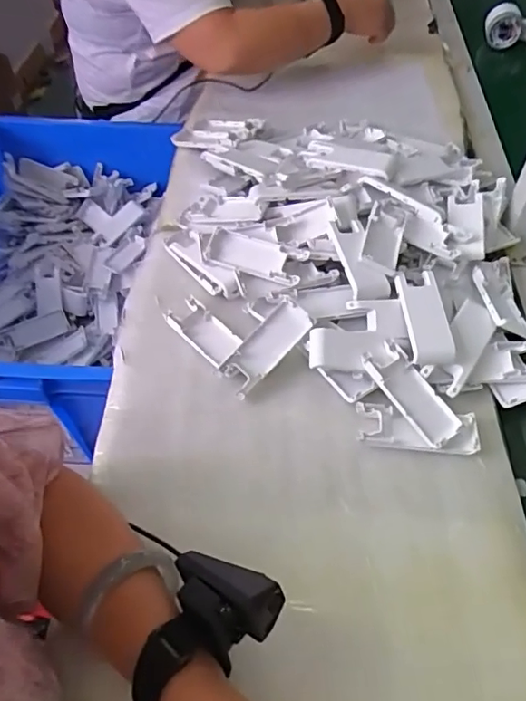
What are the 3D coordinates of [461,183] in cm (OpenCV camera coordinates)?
(23.8, -20.1, 64.7)

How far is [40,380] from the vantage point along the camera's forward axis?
574 mm

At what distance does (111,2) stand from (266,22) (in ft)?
0.828

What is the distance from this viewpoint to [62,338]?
0.817 m

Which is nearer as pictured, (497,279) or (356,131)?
(497,279)

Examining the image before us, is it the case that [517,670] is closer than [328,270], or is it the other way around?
[517,670]

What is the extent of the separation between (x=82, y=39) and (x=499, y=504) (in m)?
0.967

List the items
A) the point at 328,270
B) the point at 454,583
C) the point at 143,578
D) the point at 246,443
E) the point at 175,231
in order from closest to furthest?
the point at 143,578 < the point at 454,583 < the point at 246,443 < the point at 328,270 < the point at 175,231

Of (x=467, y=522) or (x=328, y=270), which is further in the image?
(x=328, y=270)

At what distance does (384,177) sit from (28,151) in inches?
24.41

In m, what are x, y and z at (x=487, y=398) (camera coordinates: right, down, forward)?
(0.207, 0.044, 0.496)

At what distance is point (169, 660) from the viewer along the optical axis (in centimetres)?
30.4

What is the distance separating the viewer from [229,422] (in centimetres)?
48.8

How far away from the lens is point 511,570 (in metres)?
0.400

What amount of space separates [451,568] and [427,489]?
64 millimetres

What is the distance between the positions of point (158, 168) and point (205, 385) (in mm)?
555

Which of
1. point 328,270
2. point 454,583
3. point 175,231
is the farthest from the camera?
point 175,231

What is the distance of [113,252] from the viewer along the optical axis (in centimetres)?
86.8

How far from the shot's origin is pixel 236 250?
563 millimetres

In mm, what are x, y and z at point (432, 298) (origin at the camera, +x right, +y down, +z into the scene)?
(162, -50, 515)

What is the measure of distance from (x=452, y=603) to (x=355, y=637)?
0.245 ft

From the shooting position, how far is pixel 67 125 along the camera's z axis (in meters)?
0.885

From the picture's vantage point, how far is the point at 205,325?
545 millimetres
